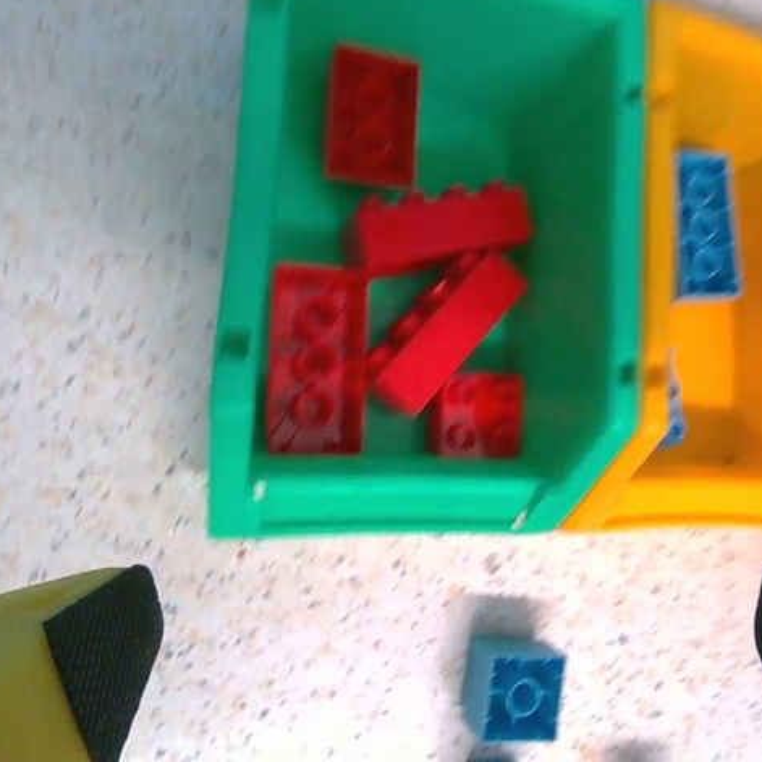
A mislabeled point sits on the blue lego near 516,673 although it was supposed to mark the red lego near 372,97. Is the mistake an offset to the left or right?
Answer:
right
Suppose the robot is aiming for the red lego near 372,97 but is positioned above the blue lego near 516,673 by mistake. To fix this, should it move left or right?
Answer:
left
